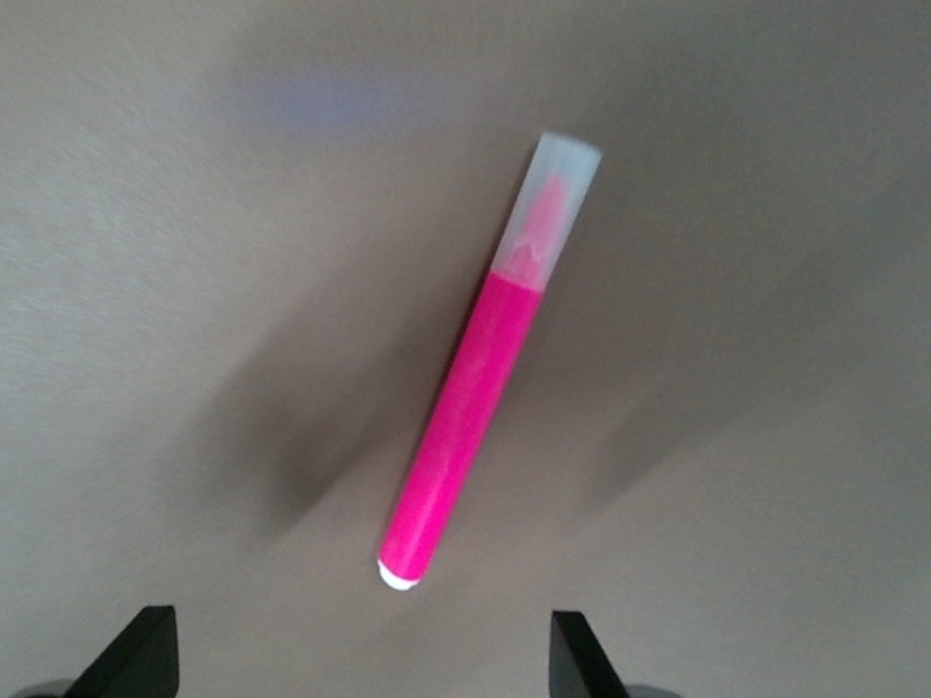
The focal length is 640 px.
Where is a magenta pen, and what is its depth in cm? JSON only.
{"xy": [562, 170], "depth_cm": 15.1}
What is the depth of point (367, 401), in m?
0.18
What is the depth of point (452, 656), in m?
0.21
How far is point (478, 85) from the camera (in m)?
0.15
